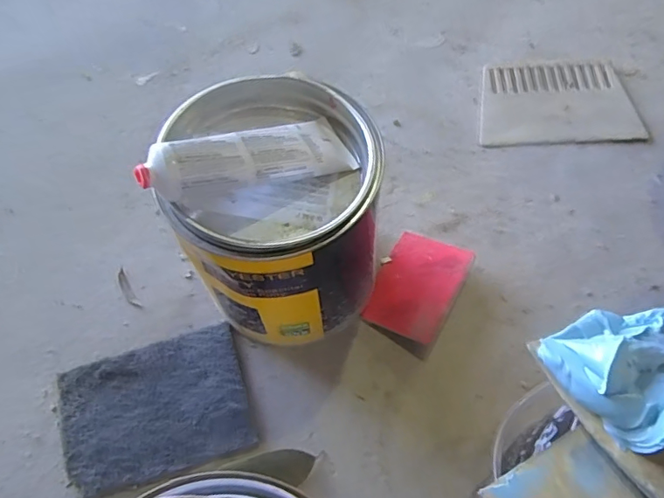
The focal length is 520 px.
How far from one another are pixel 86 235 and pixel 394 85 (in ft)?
1.186

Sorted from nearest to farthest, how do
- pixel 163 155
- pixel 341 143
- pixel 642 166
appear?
pixel 163 155 → pixel 341 143 → pixel 642 166

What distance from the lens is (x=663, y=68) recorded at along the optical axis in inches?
23.22

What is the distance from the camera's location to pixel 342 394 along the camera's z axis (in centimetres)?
41.9

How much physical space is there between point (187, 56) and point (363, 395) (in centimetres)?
45.2

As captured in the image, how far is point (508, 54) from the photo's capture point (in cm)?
61.1

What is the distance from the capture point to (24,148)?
22.29 inches

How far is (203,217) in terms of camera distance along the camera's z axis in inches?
13.82

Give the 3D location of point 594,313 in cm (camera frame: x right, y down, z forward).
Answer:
(13.7, 3.4, 27.1)

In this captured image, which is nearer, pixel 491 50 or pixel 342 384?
pixel 342 384

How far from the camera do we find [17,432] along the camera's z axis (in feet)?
1.361

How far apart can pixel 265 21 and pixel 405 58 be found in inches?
7.11

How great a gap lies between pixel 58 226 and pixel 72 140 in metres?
0.108

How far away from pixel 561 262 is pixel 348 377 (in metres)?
0.223

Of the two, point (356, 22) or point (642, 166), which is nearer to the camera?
point (642, 166)

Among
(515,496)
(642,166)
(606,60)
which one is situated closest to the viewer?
(515,496)

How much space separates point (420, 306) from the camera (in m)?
0.446

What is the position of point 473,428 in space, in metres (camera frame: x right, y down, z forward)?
(0.114, 0.144, 0.405)

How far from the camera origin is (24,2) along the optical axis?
68.2 centimetres

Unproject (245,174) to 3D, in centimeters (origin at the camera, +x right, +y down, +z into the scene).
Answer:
(-5.4, -4.6, 32.9)

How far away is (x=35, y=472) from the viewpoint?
399 millimetres

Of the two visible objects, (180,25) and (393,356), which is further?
(180,25)

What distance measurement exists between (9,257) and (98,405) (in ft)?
0.615
